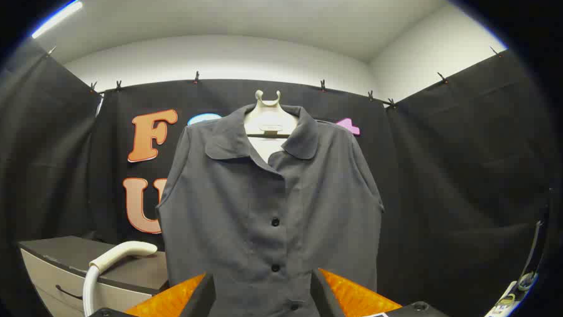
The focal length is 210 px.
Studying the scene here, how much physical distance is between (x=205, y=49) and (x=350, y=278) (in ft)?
8.107

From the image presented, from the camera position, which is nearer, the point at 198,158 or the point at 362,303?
the point at 362,303

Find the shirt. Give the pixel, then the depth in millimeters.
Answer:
(270, 233), 346 millimeters

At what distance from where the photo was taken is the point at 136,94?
1.041 m

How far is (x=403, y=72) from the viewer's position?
199.8cm

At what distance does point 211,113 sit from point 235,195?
0.896 meters

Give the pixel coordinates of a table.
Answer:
(68, 258)

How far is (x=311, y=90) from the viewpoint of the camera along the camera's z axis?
1.320m

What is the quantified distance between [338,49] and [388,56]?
0.713 meters

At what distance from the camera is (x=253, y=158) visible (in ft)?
1.279

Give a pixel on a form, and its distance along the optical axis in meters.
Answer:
[267,119], 0.480 meters

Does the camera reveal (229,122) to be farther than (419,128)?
No

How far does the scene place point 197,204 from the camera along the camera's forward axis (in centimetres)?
34.6

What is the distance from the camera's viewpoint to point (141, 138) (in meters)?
0.939

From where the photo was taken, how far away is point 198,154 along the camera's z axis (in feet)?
1.292

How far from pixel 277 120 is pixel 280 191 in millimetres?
200

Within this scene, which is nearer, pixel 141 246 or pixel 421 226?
pixel 141 246

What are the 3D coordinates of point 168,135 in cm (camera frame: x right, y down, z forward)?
(-60.7, -16.6, 99.8)

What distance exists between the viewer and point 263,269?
319 millimetres

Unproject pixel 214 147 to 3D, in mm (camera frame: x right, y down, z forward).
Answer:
(-135, -29, 404)
